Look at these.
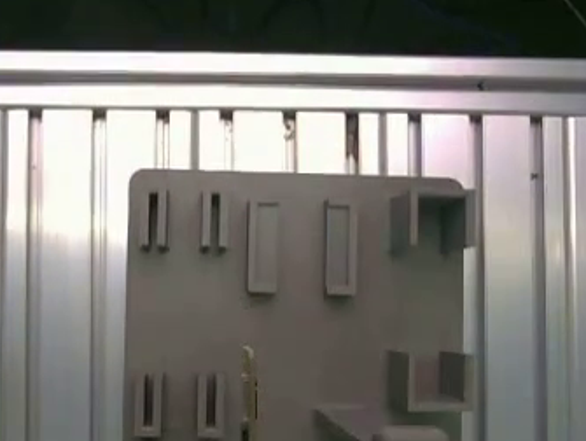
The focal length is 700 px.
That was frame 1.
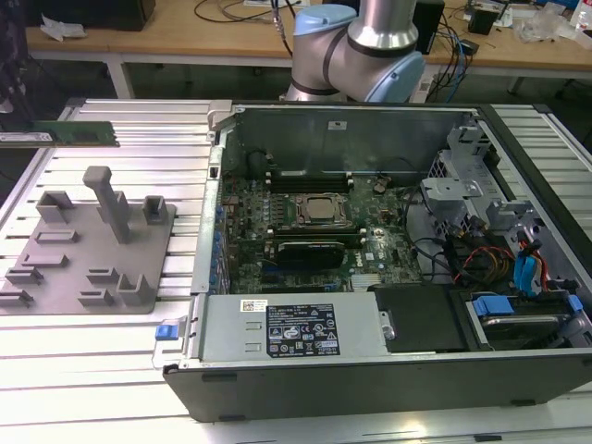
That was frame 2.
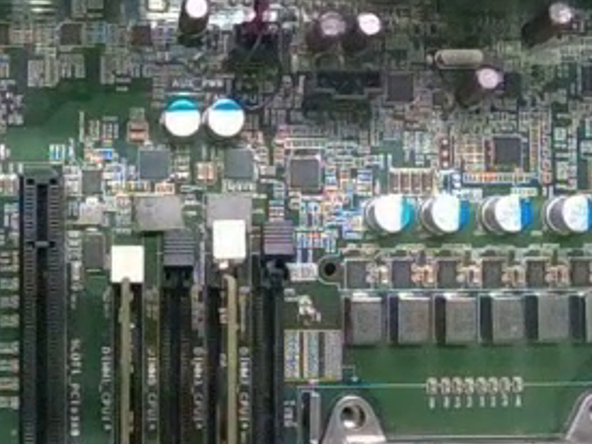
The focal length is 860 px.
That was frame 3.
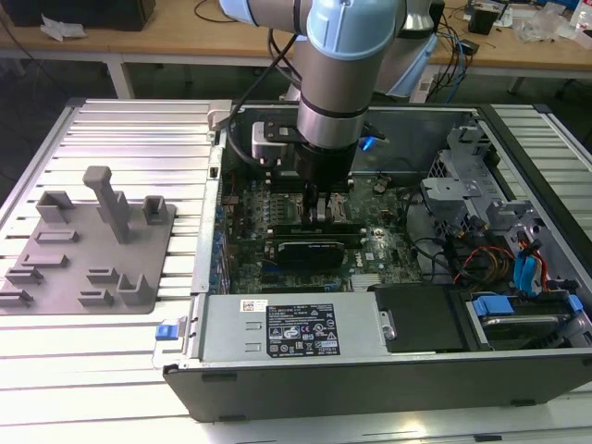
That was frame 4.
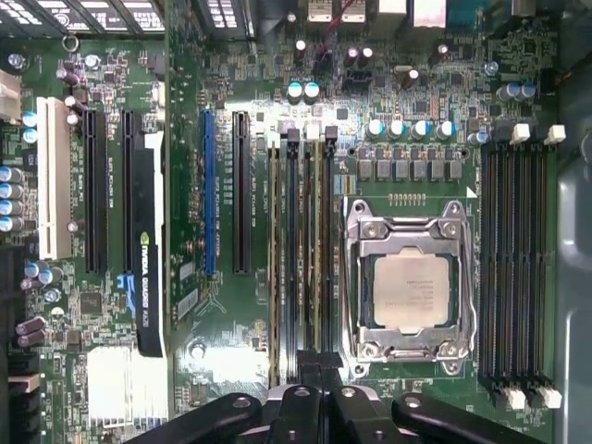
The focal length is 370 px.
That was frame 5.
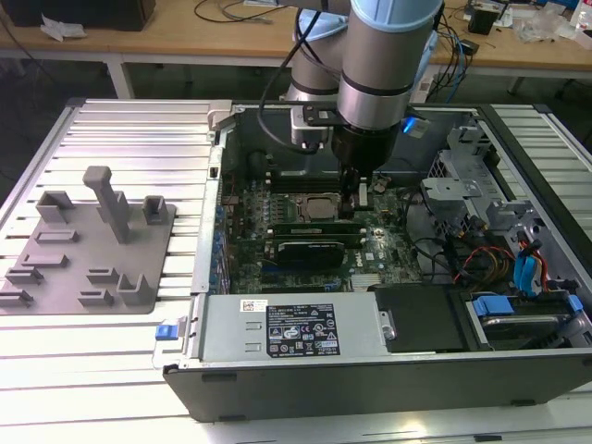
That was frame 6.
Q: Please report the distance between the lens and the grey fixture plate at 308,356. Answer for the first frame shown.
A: The grey fixture plate at 308,356 sits about 42.3 centimeters away.
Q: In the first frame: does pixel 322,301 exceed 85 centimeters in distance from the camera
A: Nope
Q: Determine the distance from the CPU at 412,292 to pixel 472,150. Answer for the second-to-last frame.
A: Roughly 9.0 centimeters.
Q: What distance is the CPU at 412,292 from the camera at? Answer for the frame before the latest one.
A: About 20.6 centimeters.
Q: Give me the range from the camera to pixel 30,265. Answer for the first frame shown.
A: It's roughly 41.4 centimeters from the lens.
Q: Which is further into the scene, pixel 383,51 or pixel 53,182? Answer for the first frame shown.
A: That would be pixel 383,51.
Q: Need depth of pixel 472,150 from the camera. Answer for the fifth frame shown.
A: The camera is 21.3 centimeters from pixel 472,150.
